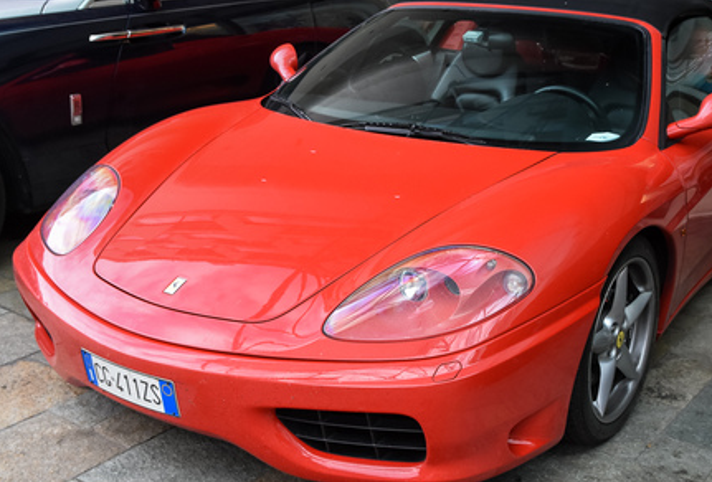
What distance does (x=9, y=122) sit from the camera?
166 inches

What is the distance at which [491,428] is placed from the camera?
2.45 metres

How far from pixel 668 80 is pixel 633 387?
1056 millimetres

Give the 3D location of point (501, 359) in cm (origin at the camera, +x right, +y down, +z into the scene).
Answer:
(35, 28, 240)

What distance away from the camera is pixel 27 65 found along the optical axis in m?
4.23

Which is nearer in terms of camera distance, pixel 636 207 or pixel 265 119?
pixel 636 207

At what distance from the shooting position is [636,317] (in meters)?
3.03

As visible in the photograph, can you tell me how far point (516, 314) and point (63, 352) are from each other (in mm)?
1246

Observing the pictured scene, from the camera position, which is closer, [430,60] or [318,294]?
[318,294]

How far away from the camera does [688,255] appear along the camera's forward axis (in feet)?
10.7

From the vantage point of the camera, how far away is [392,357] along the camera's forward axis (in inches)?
93.8

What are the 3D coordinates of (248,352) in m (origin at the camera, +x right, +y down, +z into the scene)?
(-0.26, 0.27, 2.45)

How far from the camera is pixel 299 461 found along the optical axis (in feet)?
8.20

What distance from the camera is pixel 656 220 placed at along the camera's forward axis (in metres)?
2.95

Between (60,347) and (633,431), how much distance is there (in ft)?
5.58

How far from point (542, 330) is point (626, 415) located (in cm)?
72

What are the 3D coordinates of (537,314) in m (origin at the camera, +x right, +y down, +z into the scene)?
(0.45, 0.18, 2.47)

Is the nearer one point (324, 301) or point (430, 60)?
point (324, 301)

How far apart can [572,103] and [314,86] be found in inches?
38.2

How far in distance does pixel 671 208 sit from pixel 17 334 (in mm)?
2365

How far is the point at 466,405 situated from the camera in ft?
7.77
